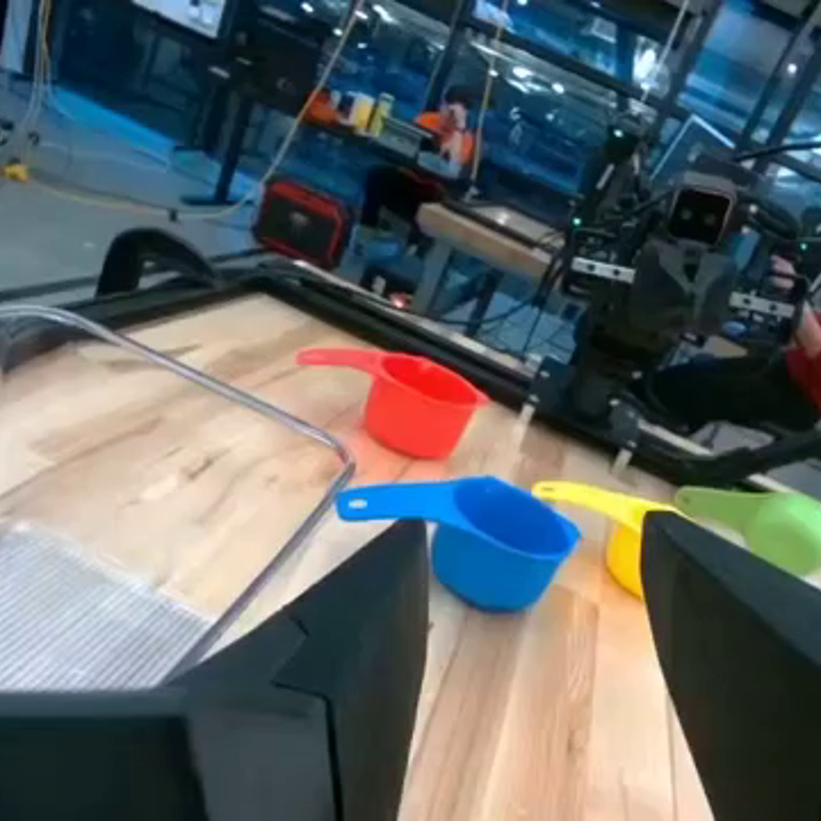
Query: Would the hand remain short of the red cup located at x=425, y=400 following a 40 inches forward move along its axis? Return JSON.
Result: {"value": false}
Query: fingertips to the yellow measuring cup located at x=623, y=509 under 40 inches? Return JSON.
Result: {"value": true}
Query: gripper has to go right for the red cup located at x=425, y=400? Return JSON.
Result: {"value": false}
